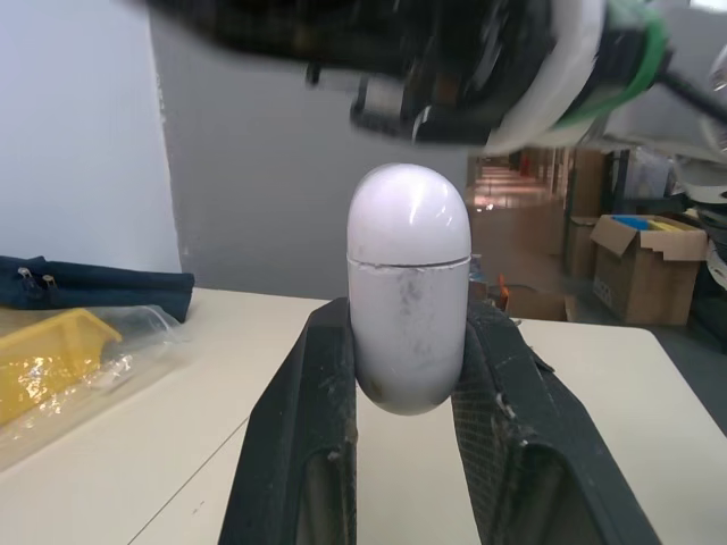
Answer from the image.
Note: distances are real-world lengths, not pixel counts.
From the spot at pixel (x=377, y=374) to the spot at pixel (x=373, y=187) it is 1.3 in.
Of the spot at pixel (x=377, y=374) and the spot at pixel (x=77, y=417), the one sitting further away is the spot at pixel (x=77, y=417).
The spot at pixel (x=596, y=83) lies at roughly 4.9 in from the camera.
